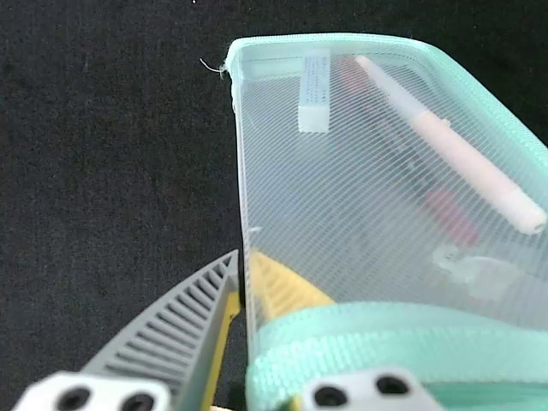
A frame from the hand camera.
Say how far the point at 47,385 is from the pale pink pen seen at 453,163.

18.3 cm

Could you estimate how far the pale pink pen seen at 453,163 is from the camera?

19.0 cm

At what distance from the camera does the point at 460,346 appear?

8.7 cm

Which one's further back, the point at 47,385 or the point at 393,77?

The point at 393,77

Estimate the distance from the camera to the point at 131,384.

7.4 cm

